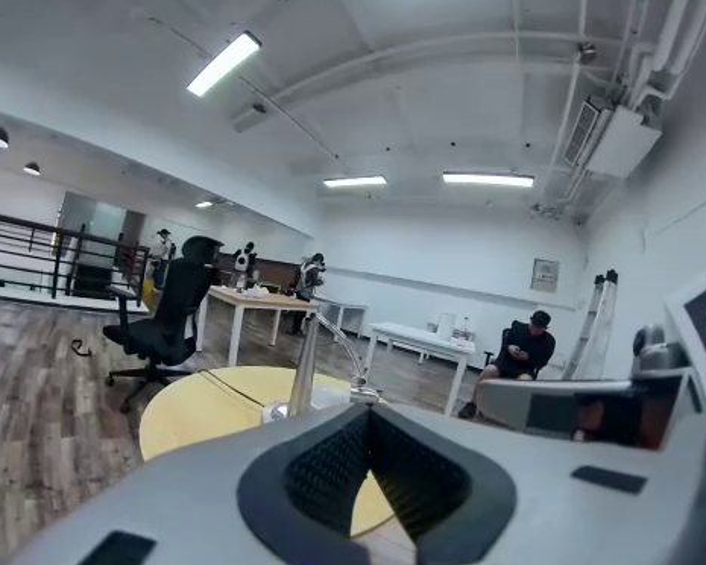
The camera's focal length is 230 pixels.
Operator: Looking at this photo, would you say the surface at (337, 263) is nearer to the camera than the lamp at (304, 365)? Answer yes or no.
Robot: no
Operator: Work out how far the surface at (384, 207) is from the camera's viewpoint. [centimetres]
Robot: approximately 490.4 centimetres
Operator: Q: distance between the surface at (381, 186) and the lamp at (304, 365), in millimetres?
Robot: approximately 4656 millimetres
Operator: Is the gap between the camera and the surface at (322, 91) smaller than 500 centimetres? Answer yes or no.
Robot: yes
